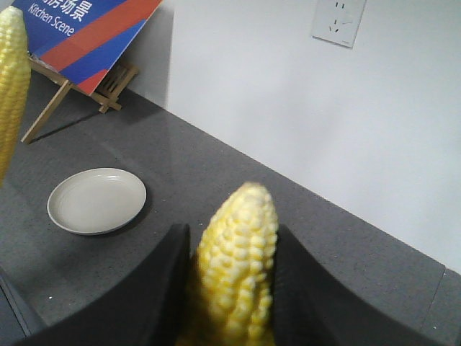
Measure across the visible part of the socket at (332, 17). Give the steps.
True span ~ 8.7 cm
Opposite edges: (315, 13), (359, 24)
Span in the image = sqrt((359 - 315)**2 + (24 - 13)**2) = 45 px
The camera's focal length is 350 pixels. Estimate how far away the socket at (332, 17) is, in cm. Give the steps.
Depth = focal length * true span / span in the image = 350 * 8.7 / 45 = 67.7 cm
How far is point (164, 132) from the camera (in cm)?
98.1
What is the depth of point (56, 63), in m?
0.924
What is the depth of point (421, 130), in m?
0.636
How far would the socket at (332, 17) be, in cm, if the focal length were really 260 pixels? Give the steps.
Depth = focal length * true span / span in the image = 260 * 8.7 / 45 = 50.3 cm
